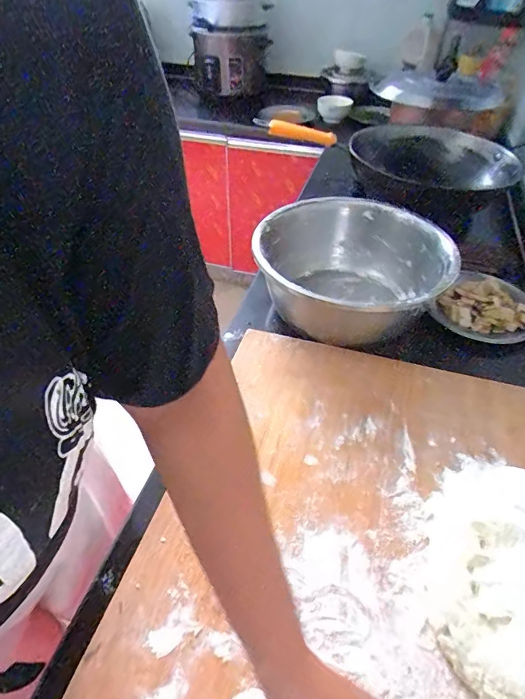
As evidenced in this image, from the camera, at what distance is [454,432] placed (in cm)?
57.8

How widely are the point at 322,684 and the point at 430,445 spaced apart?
35.2 centimetres

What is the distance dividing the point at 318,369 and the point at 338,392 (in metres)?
0.055

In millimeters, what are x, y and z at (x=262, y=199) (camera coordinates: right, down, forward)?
(-1, -679, 1908)

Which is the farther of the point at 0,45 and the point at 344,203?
the point at 344,203

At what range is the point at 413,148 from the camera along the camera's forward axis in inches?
46.26

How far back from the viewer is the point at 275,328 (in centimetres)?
77.9

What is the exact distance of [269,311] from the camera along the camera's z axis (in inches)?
30.30

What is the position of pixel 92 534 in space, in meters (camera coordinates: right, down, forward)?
(-0.205, 0.224, 0.507)

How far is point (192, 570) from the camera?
447mm

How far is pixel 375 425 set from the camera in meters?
0.584

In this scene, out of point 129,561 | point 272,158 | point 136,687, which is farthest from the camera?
point 272,158

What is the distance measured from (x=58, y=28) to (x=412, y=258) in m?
0.723

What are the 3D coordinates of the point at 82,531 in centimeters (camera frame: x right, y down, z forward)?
(-20.5, 20.8, 48.0)

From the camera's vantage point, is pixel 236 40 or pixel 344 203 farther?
pixel 236 40

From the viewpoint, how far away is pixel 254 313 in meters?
0.790

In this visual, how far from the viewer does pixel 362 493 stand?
0.518 metres

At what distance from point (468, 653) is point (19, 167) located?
49.9cm

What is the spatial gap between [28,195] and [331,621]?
0.453 metres

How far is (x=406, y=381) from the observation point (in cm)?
64.2

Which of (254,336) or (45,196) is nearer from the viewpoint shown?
(45,196)

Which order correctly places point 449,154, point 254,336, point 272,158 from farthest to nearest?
1. point 272,158
2. point 449,154
3. point 254,336

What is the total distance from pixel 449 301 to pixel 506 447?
336 mm
